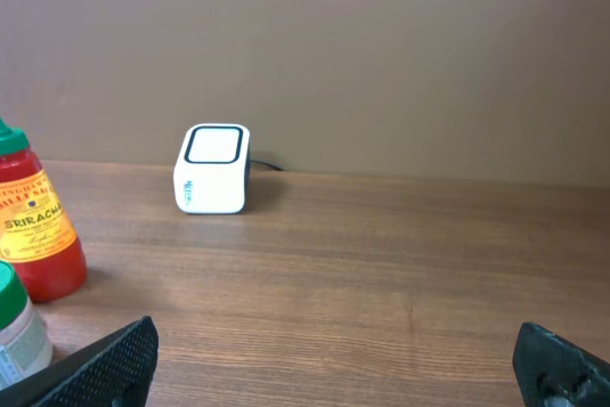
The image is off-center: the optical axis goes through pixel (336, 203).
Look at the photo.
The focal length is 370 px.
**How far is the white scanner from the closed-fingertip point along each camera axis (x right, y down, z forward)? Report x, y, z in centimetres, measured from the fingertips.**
[-16.2, -8.4, 38.5]

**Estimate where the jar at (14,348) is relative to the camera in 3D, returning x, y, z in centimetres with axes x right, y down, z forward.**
[-21.5, 9.6, 24.5]

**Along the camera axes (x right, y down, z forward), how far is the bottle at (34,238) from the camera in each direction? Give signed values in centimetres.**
[-25.6, 3.0, 31.0]

